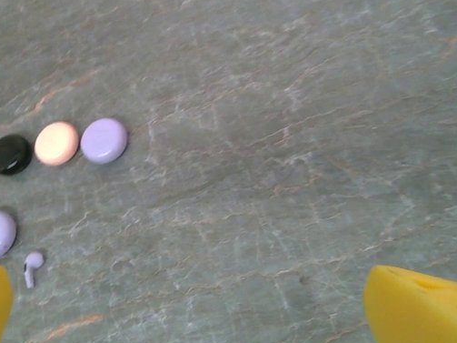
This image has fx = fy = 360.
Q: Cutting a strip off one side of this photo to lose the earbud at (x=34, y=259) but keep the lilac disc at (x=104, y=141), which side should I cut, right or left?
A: left
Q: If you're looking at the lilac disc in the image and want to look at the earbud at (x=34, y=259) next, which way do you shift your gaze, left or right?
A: left
